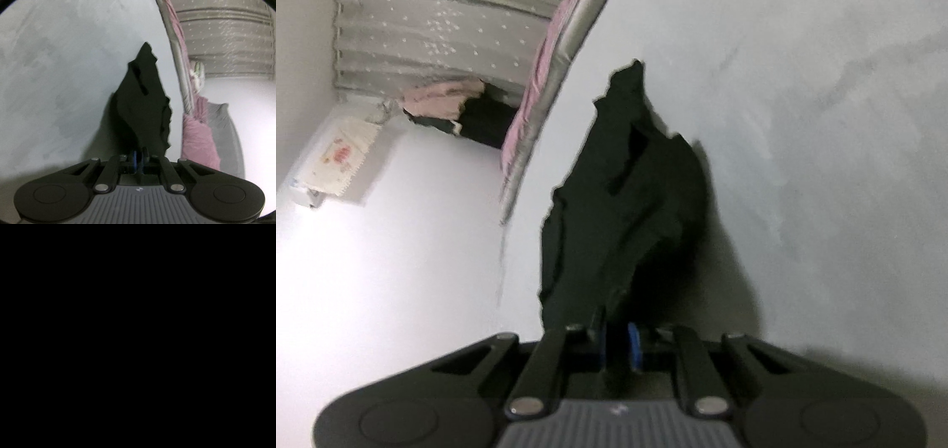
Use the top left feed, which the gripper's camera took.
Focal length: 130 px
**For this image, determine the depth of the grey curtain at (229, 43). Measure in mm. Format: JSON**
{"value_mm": 1627}

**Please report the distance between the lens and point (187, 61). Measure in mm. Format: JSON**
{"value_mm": 983}

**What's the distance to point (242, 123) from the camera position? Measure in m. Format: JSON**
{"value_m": 1.347}

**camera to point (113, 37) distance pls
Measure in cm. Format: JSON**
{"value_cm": 21.4}

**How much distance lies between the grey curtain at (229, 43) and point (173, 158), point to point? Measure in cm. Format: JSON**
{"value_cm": 241.5}

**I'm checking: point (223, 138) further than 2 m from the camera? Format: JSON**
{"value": false}

